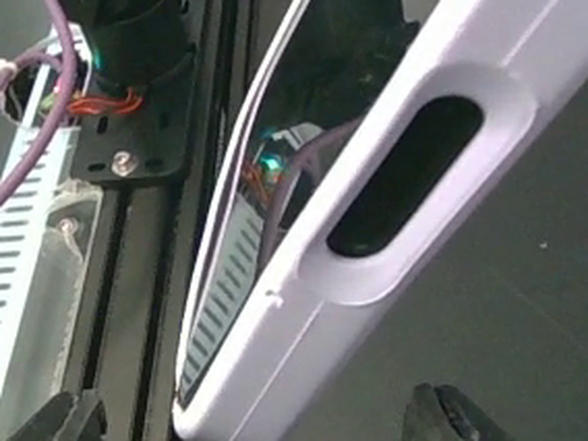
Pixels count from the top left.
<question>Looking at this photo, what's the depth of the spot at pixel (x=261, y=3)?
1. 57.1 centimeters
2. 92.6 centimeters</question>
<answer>1. 57.1 centimeters</answer>
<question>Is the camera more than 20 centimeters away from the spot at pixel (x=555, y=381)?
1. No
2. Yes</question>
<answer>2. Yes</answer>
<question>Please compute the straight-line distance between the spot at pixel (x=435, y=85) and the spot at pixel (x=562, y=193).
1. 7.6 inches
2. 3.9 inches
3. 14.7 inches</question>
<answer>3. 14.7 inches</answer>
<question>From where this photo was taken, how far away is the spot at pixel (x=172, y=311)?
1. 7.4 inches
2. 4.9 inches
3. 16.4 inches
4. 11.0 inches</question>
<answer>3. 16.4 inches</answer>
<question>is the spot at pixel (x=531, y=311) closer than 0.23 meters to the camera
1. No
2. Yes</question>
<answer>1. No</answer>
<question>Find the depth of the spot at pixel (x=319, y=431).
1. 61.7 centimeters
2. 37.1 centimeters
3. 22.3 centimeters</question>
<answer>2. 37.1 centimeters</answer>
